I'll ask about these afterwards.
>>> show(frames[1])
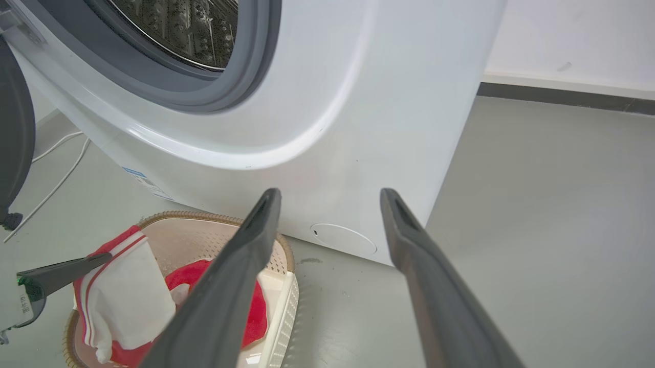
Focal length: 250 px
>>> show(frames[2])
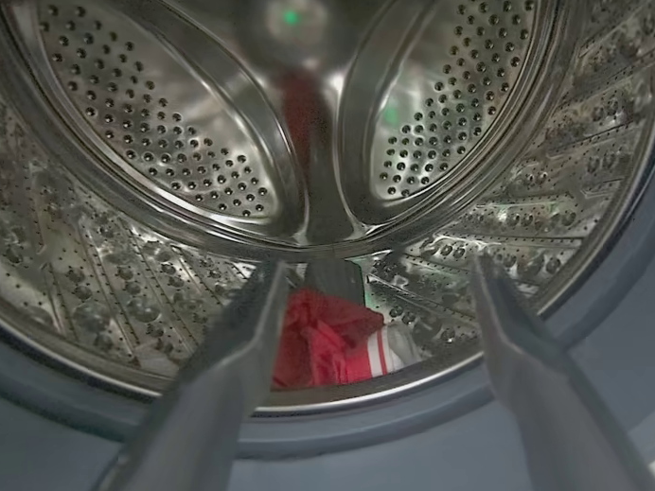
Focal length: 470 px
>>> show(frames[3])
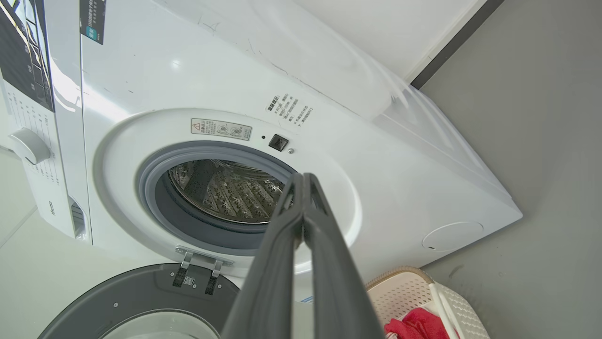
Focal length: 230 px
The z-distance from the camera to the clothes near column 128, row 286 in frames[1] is 31.3 centimetres.
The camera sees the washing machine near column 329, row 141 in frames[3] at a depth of 30.6 centimetres.
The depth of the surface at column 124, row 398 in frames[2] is 25.1 centimetres.
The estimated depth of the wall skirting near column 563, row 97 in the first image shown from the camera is 66.2 centimetres.
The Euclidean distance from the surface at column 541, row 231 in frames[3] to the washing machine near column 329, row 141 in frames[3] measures 44.0 centimetres.
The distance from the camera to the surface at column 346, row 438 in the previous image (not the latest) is 26.2 centimetres.
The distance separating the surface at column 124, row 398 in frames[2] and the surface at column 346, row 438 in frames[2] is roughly 11.8 centimetres.
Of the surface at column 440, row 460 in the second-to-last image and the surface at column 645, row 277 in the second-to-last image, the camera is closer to the surface at column 645, row 277 in the second-to-last image.
